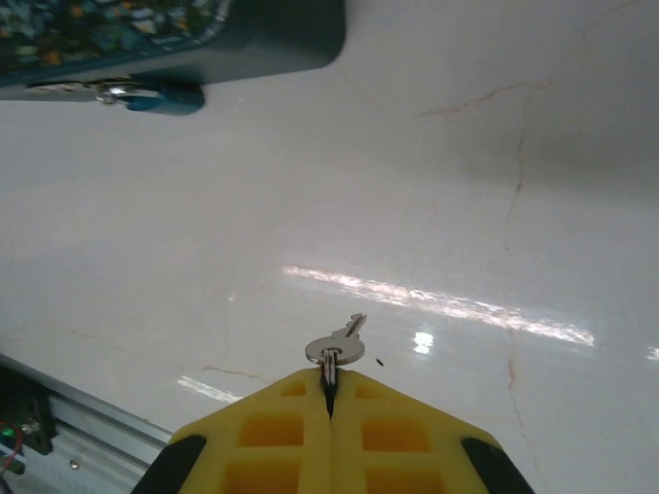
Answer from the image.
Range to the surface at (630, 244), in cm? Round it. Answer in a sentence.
The distance from the camera to the surface at (630, 244) is 14 cm.

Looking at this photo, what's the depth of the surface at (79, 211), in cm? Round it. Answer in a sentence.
From the viewpoint of this photo, the surface at (79, 211) is 25 cm away.

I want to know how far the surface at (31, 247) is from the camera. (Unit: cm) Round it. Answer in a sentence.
The distance between the lens and the surface at (31, 247) is 29 cm.

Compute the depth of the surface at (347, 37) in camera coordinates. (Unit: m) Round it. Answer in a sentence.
From where the picture was taken, the surface at (347, 37) is about 0.16 m away.

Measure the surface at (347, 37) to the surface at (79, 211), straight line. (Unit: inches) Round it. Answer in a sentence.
The 3D distance between the surface at (347, 37) and the surface at (79, 211) comes to 8 in.

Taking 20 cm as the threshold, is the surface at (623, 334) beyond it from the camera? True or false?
False.

